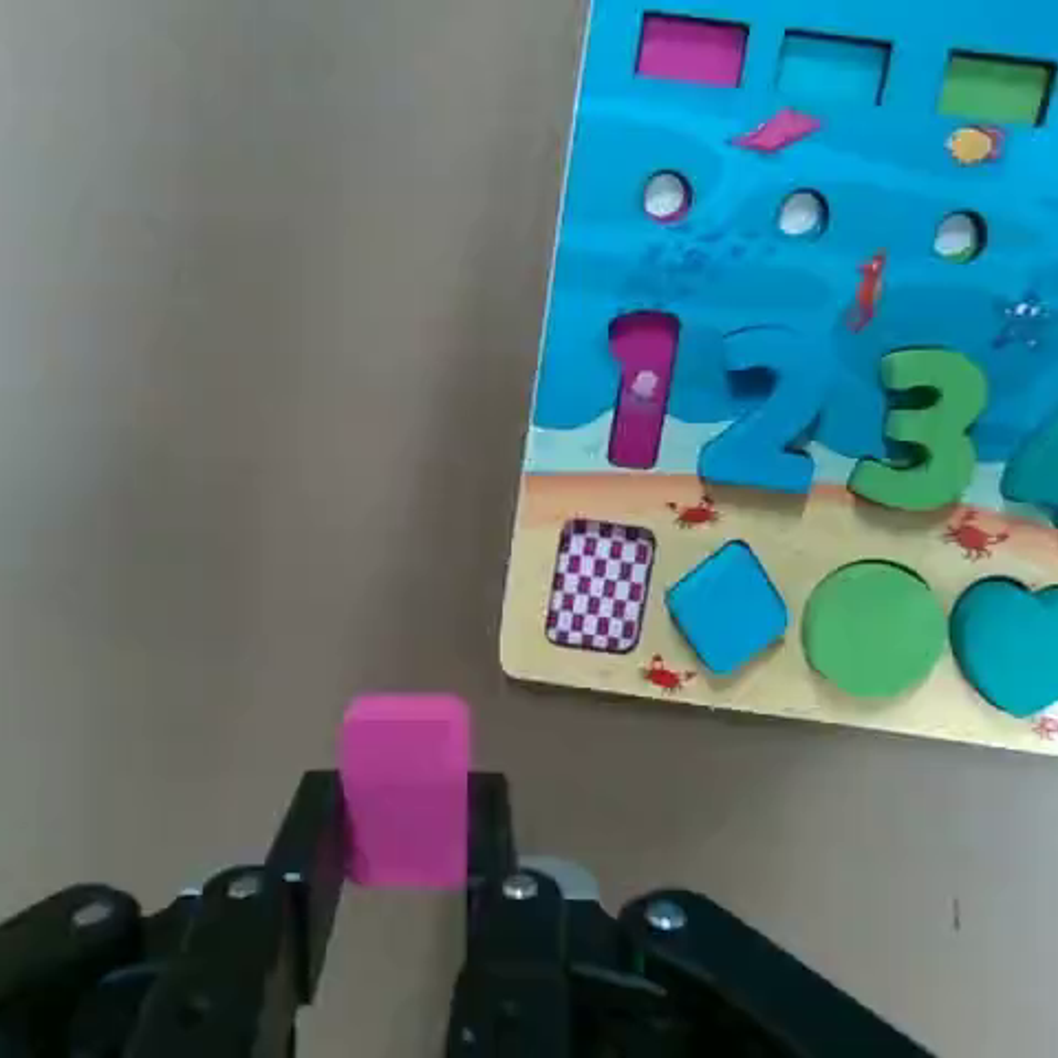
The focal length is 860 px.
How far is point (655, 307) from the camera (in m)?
0.209
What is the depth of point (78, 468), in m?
0.228
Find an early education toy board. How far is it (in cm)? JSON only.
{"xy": [838, 461], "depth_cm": 21.4}
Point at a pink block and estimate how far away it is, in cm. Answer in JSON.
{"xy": [402, 759], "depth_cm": 14.8}
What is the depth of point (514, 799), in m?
0.239
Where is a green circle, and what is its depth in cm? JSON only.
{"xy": [873, 618], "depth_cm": 21.7}
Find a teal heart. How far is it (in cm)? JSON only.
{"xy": [1030, 649], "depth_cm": 21.6}
